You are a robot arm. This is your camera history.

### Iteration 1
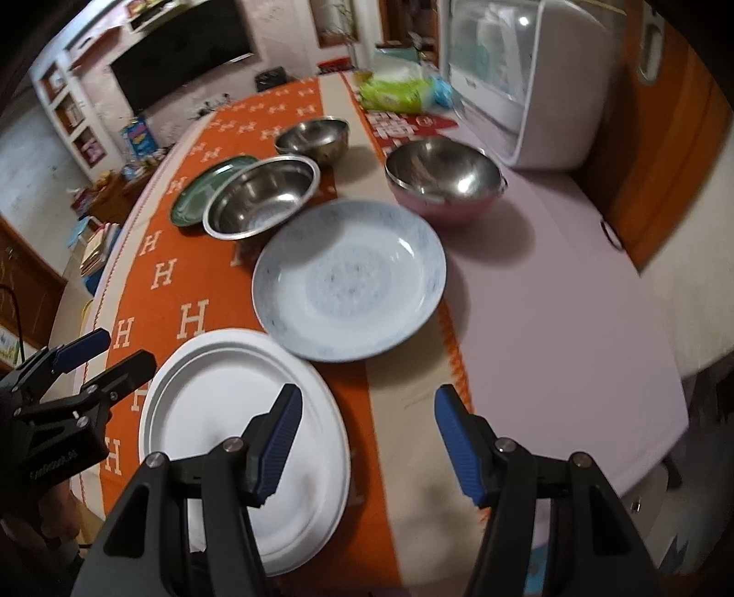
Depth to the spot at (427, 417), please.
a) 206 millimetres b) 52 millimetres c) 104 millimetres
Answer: a
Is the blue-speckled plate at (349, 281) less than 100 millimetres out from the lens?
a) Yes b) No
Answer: b

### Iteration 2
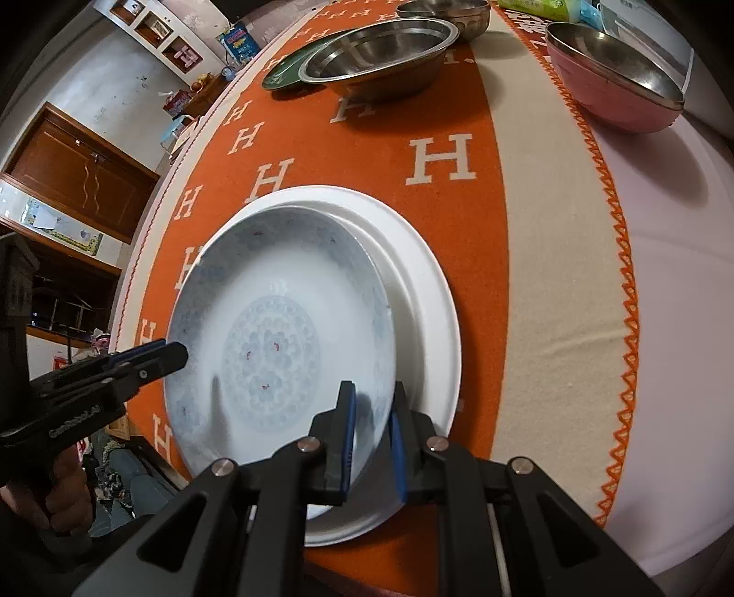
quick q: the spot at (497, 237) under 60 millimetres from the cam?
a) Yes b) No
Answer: b
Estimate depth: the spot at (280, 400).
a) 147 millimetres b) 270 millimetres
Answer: a
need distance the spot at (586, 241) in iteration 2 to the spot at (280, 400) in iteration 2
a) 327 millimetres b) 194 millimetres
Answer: b
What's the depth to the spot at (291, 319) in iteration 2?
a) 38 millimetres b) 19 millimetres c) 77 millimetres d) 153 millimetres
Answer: d
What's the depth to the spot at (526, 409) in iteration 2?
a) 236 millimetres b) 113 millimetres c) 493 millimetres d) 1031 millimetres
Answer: b
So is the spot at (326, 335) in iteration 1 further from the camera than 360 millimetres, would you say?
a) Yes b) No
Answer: b
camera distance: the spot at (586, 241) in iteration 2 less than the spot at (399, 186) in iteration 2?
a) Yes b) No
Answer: a
